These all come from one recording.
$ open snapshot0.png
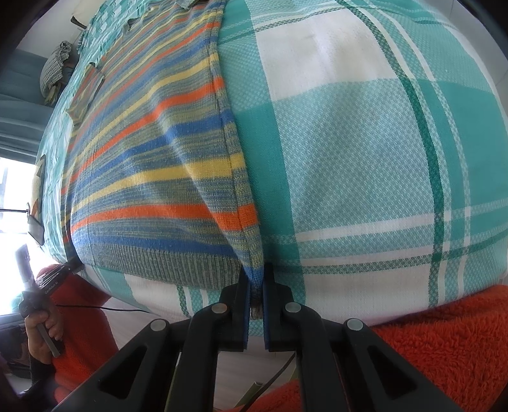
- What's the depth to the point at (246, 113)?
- Maybe 103 mm.
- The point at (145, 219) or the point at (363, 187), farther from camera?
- The point at (145, 219) is more distant.
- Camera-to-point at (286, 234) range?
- Close to 96 mm.
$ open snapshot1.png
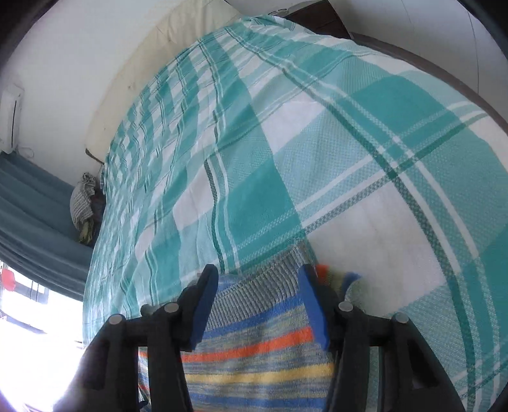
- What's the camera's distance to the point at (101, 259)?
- I'd say 765 mm.
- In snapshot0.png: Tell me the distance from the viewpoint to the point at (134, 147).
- Roughly 141 mm from the viewpoint.
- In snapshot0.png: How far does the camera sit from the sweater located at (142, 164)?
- Depth: 135 mm.
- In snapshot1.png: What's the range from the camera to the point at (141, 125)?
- I'd say 952 mm.
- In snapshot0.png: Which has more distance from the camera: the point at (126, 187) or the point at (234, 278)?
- My answer is the point at (126, 187).
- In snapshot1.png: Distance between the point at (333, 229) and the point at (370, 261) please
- It's about 35 mm.
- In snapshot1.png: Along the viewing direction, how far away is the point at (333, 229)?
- It's roughly 127 mm from the lens.
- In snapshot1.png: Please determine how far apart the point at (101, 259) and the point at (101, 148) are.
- That's roughly 1101 mm.
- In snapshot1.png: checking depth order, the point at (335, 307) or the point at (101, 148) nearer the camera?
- The point at (335, 307) is closer to the camera.
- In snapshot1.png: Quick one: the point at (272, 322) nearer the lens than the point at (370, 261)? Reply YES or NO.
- NO
